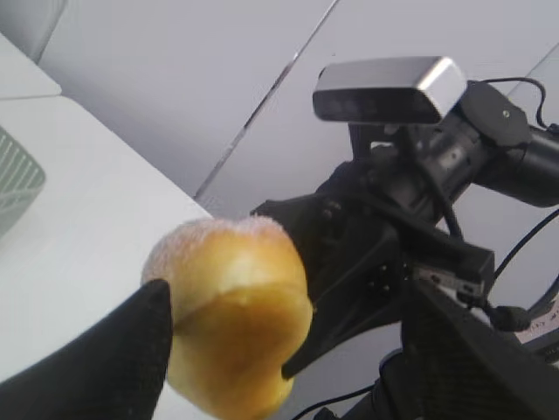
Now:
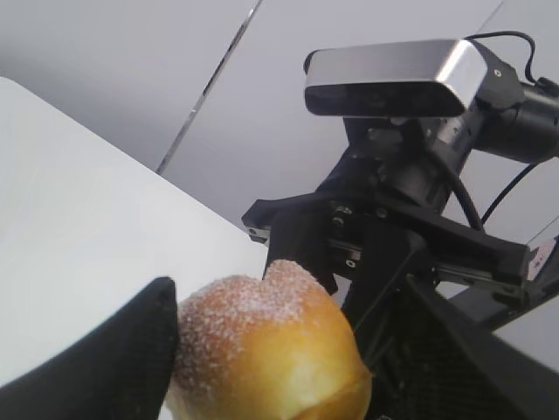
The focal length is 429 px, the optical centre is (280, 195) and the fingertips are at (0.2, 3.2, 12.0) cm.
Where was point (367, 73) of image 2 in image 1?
[362, 80]
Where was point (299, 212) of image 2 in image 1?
[294, 205]
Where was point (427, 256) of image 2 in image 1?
[399, 251]
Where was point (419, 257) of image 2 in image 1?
[389, 248]
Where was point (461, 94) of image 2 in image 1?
[437, 102]
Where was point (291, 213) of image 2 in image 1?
[288, 207]
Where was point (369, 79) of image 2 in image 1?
[363, 85]
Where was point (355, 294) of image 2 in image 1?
[327, 272]
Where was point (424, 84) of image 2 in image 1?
[406, 90]
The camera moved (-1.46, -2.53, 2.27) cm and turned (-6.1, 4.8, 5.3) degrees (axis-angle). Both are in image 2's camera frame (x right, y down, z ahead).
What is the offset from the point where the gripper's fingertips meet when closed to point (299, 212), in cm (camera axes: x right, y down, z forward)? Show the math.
Same point in image 1: (294, 205)
Lens distortion: small
Without the rotation = (294, 205) rotated by (6.1, -4.8, -5.3) degrees = (257, 160)
Parallax in y = 160 - 212 = -52 px
Pixels from centre = 160 - 195 = -35 px
Depth = (focal length · move down - pixels from centre · move ahead) / parallax = (429 · (-2.53) - (-35) · 2.27) / (-52) = (-1085.37 - (-79.45)) / (-52) = -1005.92 / (-52) = 19.3 cm
Right of the camera = (x - centre x) · depth / focal length = (299 - 280) · 19.3 / 429 = 0.9 cm
Down from the camera = (y - centre y) · depth / focal length = (212 - 195) · 19.3 / 429 = 0.8 cm
Offset = (right, down, depth) - fingertips = (0.9, 0.8, 19.3) - (0.2, 3.2, 12.0) = (0.7, -2.4, 7.3) cm
If I closed now, would that point be between the fingertips? no
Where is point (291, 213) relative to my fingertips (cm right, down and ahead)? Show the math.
Same point in image 1: (288, 207)
Lens distortion: small
Without the rotation = (288, 207) rotated by (6.1, -4.8, -5.3) degrees = (251, 162)
Parallax in y = 162 - 213 = -51 px
Pixels from centre = 162 - 195 = -33 px
Depth = (focal length · move down - pixels from centre · move ahead) / parallax = (429 · (-2.53) - (-33) · 2.27) / (-51) = (-1085.37 - (-74.91)) / (-51) = -1010.46 / (-51) = 19.8 cm
Right of the camera = (x - centre x) · depth / focal length = (291 - 280) · 19.8 / 429 = 0.5 cm
Down from the camera = (y - centre y) · depth / focal length = (213 - 195) · 19.8 / 429 = 0.8 cm
Offset = (right, down, depth) - fingertips = (0.5, 0.8, 19.8) - (0.2, 3.2, 12.0) = (0.3, -2.4, 7.8) cm
If I closed now, would that point be between the fingertips? no
